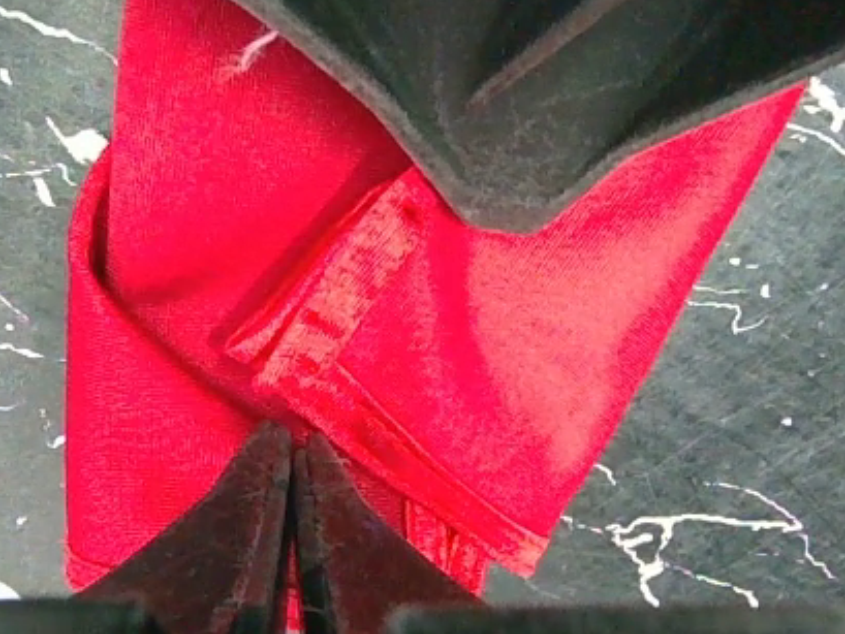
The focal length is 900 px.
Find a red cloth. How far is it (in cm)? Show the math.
Position in the image: (292, 296)
Edges: (72, 260), (640, 381)
Size in pixels = √((640 - 72)² + (381 - 260)²) = 581 px
Actual size ≈ 9.9 cm
Depth = focal length × actual size / size in pixels = 900 × 9.9 / 581 = 15.3 cm
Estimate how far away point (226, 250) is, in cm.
14.6
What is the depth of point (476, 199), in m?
0.129
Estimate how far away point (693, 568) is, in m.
0.189
